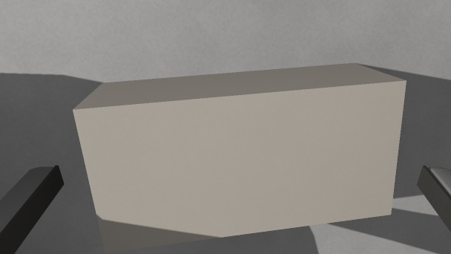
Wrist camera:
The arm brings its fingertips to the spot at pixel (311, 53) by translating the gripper 0.8 inches to the right, 1.0 inches up and 1.0 inches forward.
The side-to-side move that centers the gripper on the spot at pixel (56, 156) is 2.0 inches to the left.
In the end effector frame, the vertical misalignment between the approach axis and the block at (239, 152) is 0.4 inches up.
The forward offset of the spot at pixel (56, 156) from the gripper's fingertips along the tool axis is 0.4 inches.
